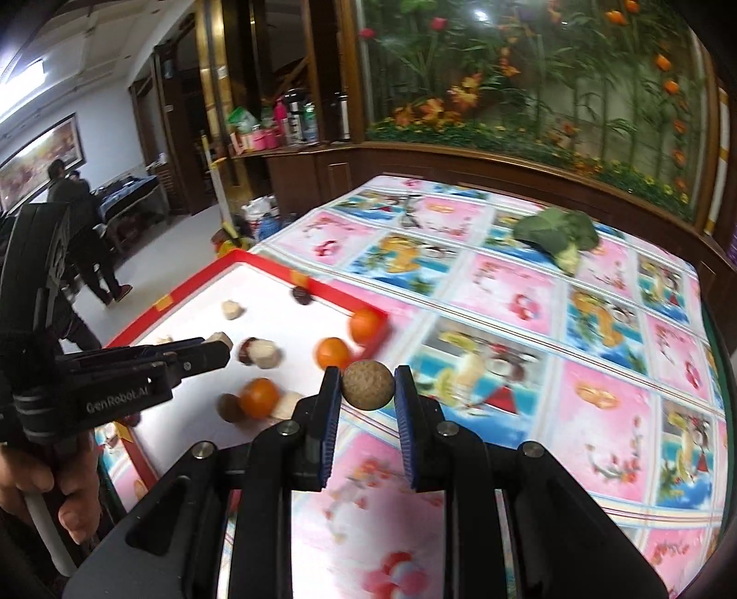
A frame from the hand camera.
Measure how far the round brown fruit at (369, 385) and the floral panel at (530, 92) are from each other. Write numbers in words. fifty inches
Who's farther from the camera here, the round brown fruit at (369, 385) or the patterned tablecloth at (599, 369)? the patterned tablecloth
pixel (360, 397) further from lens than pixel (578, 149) no
